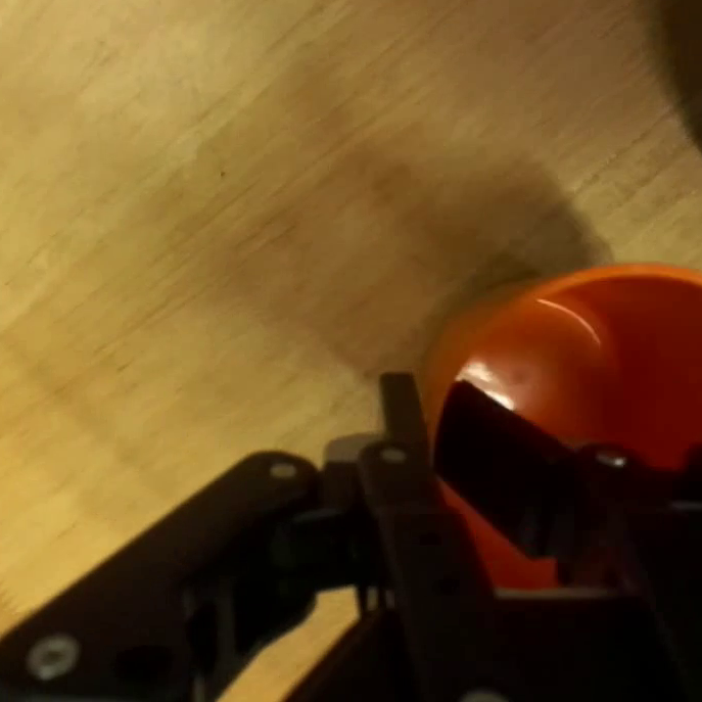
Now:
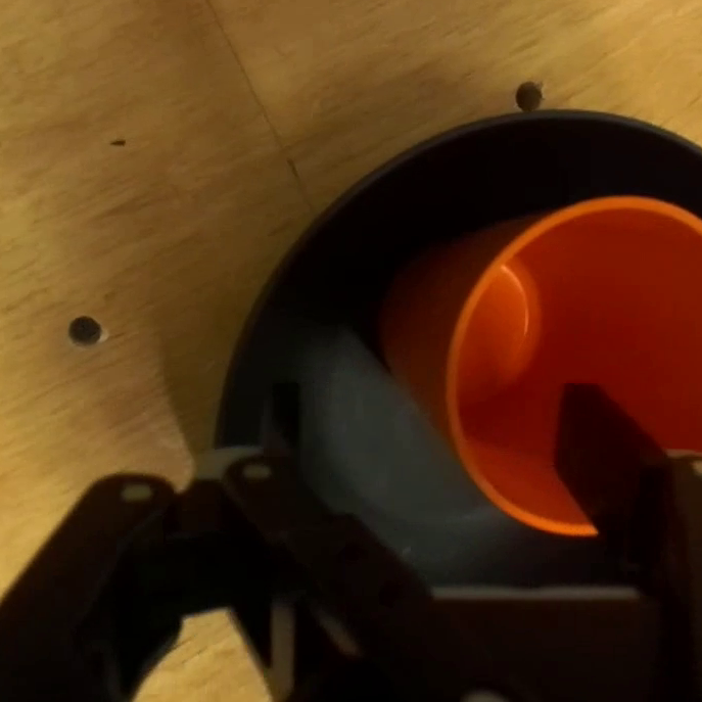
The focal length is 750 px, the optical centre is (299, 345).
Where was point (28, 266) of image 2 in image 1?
out of view
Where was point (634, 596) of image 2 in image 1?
on the gripper
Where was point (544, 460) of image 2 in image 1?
moved
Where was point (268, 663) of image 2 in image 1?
on the gripper
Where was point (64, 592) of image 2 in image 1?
on the gripper
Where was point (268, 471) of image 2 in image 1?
on the gripper
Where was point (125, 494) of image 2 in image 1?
on the gripper
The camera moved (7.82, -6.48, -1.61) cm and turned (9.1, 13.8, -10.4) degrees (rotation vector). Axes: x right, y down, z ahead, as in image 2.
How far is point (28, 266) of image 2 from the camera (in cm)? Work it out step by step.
Match in image 1: out of view, so can't triangulate
Depth by eye ~ 22.0 cm
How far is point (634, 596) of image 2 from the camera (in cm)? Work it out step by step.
Match in image 1: it moves with the camera, so can't triangulate
Depth by eye ~ 9.7 cm
